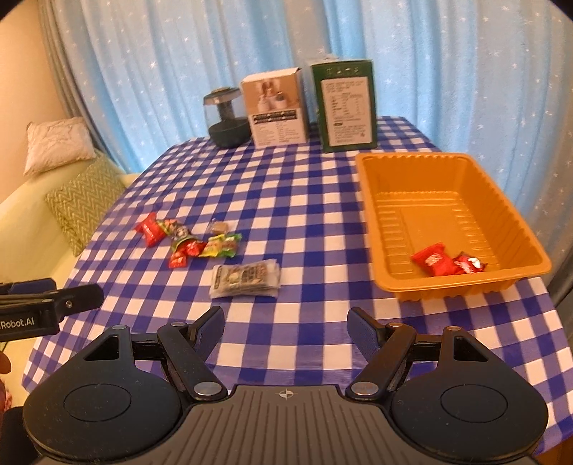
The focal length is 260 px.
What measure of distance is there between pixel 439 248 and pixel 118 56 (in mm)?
1465

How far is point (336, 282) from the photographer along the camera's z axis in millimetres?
316

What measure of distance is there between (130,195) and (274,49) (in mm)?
687

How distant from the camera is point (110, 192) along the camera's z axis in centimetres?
113.6

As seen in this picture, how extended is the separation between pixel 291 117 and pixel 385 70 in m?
0.359

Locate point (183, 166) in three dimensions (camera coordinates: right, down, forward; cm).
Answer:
(-28.0, -22.3, 67.1)

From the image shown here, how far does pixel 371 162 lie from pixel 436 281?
0.831 feet

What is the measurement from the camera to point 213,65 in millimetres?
797

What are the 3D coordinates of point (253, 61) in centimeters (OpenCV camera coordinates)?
(-11.4, -65.0, 76.4)

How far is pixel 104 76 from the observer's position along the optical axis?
90.7 cm

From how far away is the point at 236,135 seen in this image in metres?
0.674

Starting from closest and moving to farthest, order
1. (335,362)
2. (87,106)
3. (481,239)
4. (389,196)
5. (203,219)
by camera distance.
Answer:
(335,362) → (481,239) → (389,196) → (203,219) → (87,106)

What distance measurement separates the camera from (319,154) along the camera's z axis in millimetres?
568

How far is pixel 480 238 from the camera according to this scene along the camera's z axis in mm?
315

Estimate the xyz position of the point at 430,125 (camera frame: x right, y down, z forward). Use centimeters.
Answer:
(49.2, -41.8, 74.5)

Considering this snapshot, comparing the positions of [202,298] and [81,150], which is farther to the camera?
[81,150]

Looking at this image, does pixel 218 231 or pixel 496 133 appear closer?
pixel 218 231

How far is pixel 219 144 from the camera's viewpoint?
69.6cm

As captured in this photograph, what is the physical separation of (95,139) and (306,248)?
5.091ft

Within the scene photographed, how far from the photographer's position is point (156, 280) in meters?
0.371

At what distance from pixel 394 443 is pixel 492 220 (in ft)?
1.255

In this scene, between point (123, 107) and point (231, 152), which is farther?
point (123, 107)

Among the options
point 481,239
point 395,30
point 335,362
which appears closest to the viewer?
point 335,362
